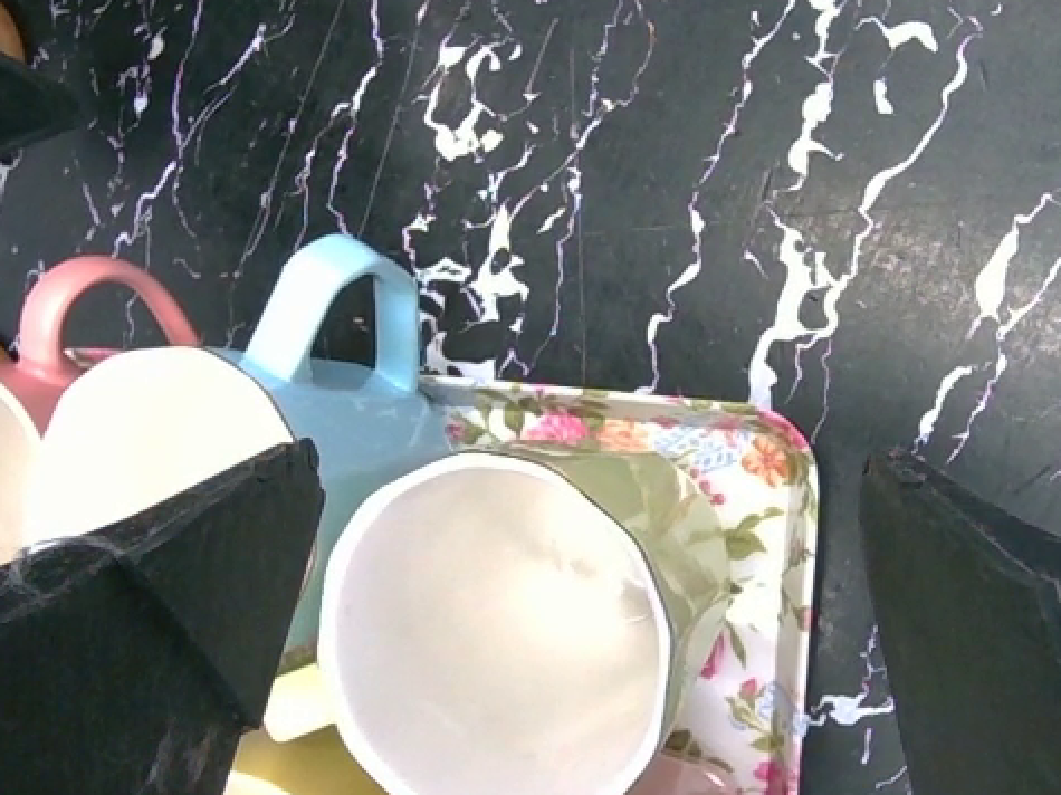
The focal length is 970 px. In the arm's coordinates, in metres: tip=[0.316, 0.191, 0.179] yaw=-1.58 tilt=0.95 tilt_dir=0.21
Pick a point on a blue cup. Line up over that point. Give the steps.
Blue cup: pixel (356, 407)
Spot straight below the gripper: (752, 430)
Error right in the image: about -0.094 m
Error up in the image: about 0.008 m
Image right, in the arm's axes = (cos(yaw), sin(yaw)) = (cos(-1.58), sin(-1.58)) = (-0.009, -1.000)
Image up, in the arm's axes = (-sin(yaw), cos(yaw)) = (1.000, -0.009)
Move = error right * image right + error up * image up = -0.094 * (-0.009, -1.000) + 0.008 * (1.000, -0.009) = (0.009, 0.094) m
Target = tip + move = (0.316, 0.191) + (0.009, 0.094) = (0.325, 0.285) m
Distance to move = sqrt(0.009^2 + 0.094^2) = 0.094 m
Lined up to begin with (within 0.02 m)? 0.094 >= 0.02, so no
